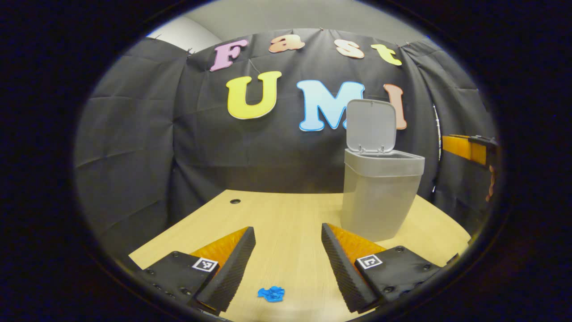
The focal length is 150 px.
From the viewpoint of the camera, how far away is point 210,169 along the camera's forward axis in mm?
930

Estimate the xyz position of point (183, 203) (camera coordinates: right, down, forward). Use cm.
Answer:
(-91.1, 39.5, 101.8)

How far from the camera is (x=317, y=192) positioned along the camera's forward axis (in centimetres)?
86.0

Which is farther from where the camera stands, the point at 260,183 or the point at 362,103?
the point at 260,183

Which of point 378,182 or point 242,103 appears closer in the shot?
point 378,182

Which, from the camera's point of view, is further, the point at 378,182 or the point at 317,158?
the point at 317,158

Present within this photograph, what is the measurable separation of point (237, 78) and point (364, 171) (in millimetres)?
969

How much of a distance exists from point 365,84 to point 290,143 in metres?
0.677

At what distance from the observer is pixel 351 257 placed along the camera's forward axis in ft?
0.249

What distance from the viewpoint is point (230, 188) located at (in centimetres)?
94.8

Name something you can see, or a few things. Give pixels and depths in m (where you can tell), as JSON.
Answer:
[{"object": "grey garbage bin", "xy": [380, 196], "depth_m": 0.321}, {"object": "small blue crumpled paper", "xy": [271, 294]}, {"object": "wooden desktop", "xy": [286, 219], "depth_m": 0.586}]

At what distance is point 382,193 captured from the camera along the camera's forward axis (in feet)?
1.040

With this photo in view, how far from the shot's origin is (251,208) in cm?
68.9

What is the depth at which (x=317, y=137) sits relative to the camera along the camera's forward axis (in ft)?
2.569

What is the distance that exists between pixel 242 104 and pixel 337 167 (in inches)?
28.58

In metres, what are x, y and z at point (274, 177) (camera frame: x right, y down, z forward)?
(-0.061, 0.085, 0.877)

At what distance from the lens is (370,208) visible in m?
0.337

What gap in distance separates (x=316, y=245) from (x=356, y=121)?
0.543 metres
